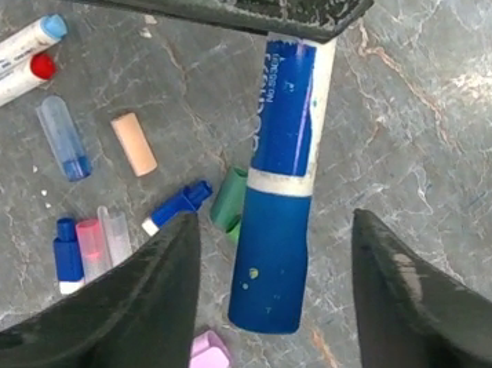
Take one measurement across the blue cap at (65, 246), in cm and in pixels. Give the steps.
Real size: about 3.5 cm
Opposite edges: (61, 218), (71, 282)
Size in the image = sqrt((71 - 61)^2 + (282 - 218)^2) = 65 px
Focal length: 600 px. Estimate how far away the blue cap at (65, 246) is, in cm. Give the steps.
Distance = focal length * real size / size in the image = 600 * 3.5 / 65 = 32.3 cm
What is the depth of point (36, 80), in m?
0.290
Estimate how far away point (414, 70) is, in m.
0.281
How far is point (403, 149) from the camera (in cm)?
29.3
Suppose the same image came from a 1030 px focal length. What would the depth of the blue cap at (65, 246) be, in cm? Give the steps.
Distance = focal length * real size / size in the image = 1030 * 3.5 / 65 = 55.5 cm
